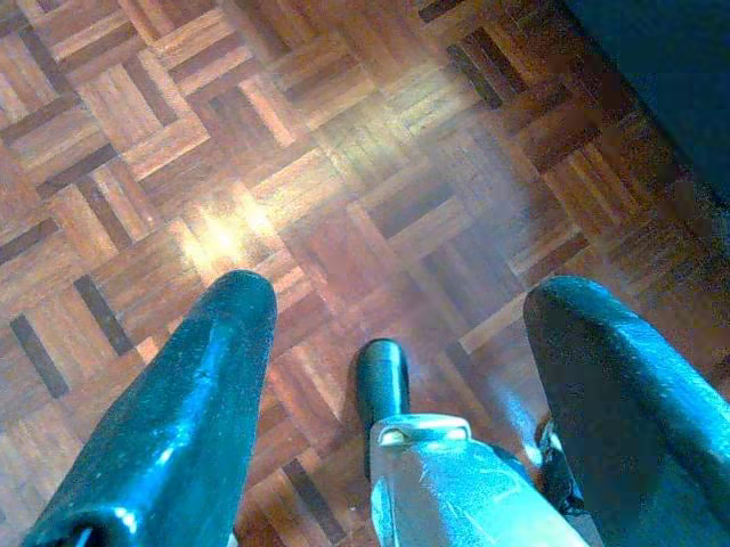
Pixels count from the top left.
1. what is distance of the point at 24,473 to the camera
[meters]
0.615
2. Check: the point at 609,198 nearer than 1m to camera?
Yep
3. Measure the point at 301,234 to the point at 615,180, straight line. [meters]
0.490
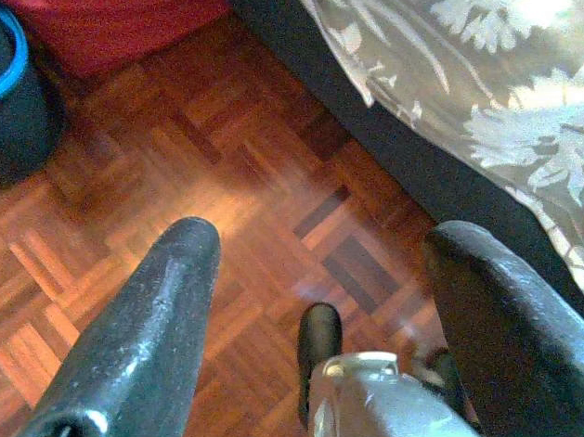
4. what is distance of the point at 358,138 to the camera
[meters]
0.658
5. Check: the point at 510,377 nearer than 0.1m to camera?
Yep
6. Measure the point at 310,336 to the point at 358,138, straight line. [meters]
0.347
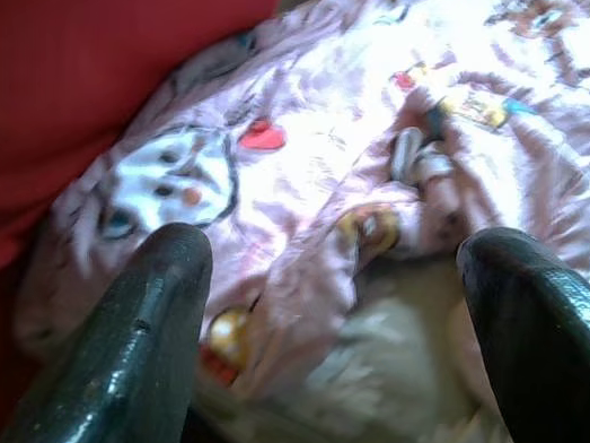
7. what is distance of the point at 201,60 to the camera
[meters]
0.794
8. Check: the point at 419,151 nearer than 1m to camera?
Yep
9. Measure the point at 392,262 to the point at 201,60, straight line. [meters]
0.527
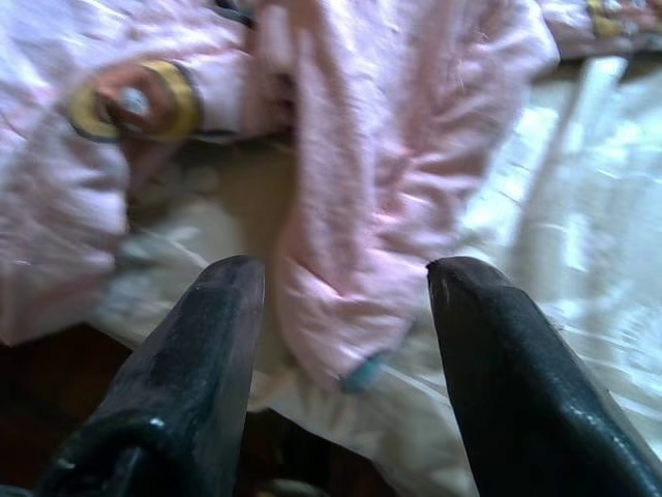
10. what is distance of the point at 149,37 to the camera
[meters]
0.264
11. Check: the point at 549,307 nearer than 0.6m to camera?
Yep
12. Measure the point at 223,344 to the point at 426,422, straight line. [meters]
0.238
